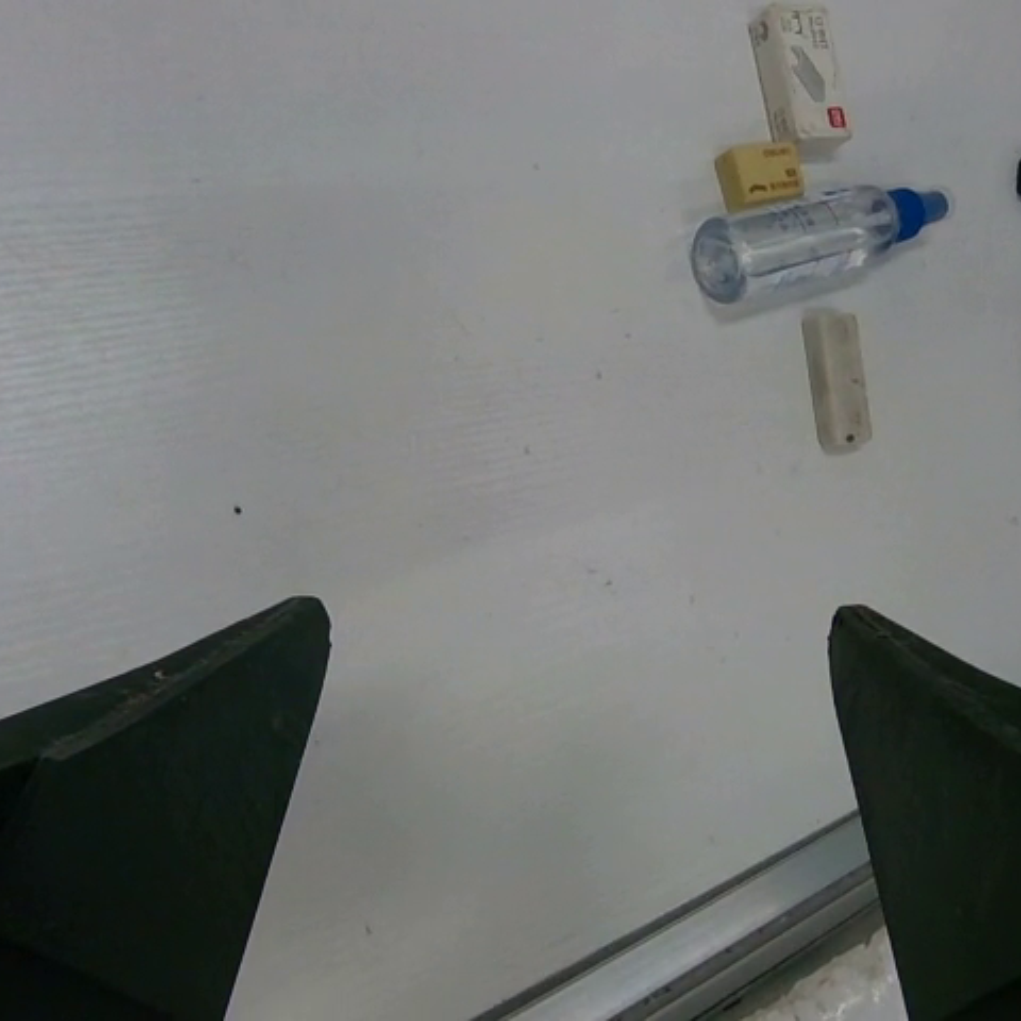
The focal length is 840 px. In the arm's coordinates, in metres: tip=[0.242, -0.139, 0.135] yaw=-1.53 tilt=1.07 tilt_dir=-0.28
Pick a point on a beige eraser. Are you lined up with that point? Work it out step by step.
Beige eraser: at (760, 173)
Where the gripper would land if lowered vertically: (386, 613)
Gap right in the picture ≈ 0.133 m
Gap up in the picture ≈ 0.170 m
Picture right, in the arm's axes = (cos(yaw), sin(yaw)) = (cos(-1.53), sin(-1.53)) = (0.041, -0.999)
Picture up, in the arm's axes = (-sin(yaw), cos(yaw)) = (0.999, 0.041)
Move = gap right * picture right + gap up * picture up = 0.133 * (0.041, -0.999) + 0.170 * (0.999, 0.041) = (0.175, -0.126) m
New position = tip + move = (0.242, -0.139) + (0.175, -0.126) = (0.417, -0.265) m
Distance to move = sqrt(0.175^2 + (-0.126)^2) = 0.216 m
Lined up (within 0.02 m)? 0.216 >= 0.02, so no
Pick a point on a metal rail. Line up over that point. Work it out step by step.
Metal rail: at (809, 879)
Where the gripper would land if lowered vertically: (386, 613)
Gap right in the picture ≈ 0.174 m
Gap up in the picture ≈ -0.106 m
Picture right, in the arm's axes = (cos(yaw), sin(yaw)) = (cos(-1.53), sin(-1.53)) = (0.041, -0.999)
Picture up, in the arm's axes = (-sin(yaw), cos(yaw)) = (0.999, 0.041)
Move = gap right * picture right + gap up * picture up = 0.174 * (0.041, -0.999) + (-0.106) * (0.999, 0.041) = (-0.099, -0.178) m
New position = tip + move = (0.242, -0.139) + (-0.099, -0.178) = (0.143, -0.317) m
Distance to move = sqrt((-0.099)^2 + (-0.178)^2) = 0.204 m
Lined up before moving (within 0.02 m)? 0.204 >= 0.02, so no
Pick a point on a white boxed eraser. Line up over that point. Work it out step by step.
White boxed eraser: at (800, 45)
Where the gripper would land if lowered vertically: (386, 613)
Gap right in the picture ≈ 0.150 m
Gap up in the picture ≈ 0.226 m
Picture right, in the arm's axes = (cos(yaw), sin(yaw)) = (cos(-1.53), sin(-1.53)) = (0.041, -0.999)
Picture up, in the arm's axes = (-sin(yaw), cos(yaw)) = (0.999, 0.041)
Move = gap right * picture right + gap up * picture up = 0.150 * (0.041, -0.999) + 0.226 * (0.999, 0.041) = (0.232, -0.141) m
New position = tip + move = (0.242, -0.139) + (0.232, -0.141) = (0.474, -0.280) m
Distance to move = sqrt(0.232^2 + (-0.141)^2) = 0.271 m
Lined up before moving (within 0.02 m)? 0.271 >= 0.02, so no
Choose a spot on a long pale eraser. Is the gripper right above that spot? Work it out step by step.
Long pale eraser: at (839, 379)
Where the gripper would land if lowered vertically: (386, 613)
Gap right in the picture ≈ 0.175 m
Gap up in the picture ≈ 0.095 m
Picture right, in the arm's axes = (cos(yaw), sin(yaw)) = (cos(-1.53), sin(-1.53)) = (0.041, -0.999)
Picture up, in the arm's axes = (-sin(yaw), cos(yaw)) = (0.999, 0.041)
Move = gap right * picture right + gap up * picture up = 0.175 * (0.041, -0.999) + 0.095 * (0.999, 0.041) = (0.102, -0.171) m
New position = tip + move = (0.242, -0.139) + (0.102, -0.171) = (0.344, -0.310) m
Distance to move = sqrt(0.102^2 + (-0.171)^2) = 0.199 m
Lined up (within 0.02 m)? 0.199 >= 0.02, so no
